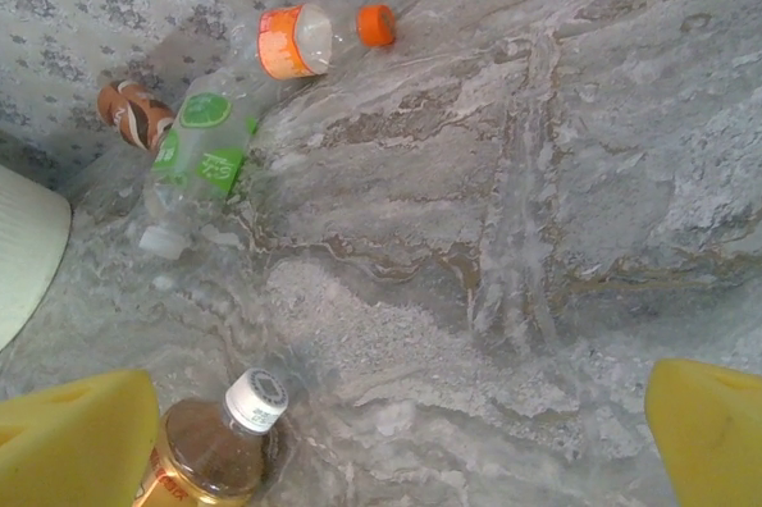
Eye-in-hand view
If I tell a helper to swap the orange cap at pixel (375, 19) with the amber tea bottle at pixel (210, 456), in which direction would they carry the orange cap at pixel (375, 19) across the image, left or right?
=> left
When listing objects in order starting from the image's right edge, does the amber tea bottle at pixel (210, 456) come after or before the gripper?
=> after
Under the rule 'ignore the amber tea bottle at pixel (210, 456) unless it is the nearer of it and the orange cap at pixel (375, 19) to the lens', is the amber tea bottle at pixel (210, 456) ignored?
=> no
